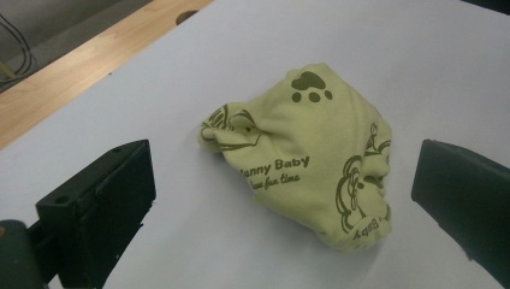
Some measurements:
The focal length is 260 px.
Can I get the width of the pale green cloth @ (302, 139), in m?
approximately 0.129 metres

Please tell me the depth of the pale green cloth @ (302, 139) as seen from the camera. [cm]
approximately 16.0 centimetres

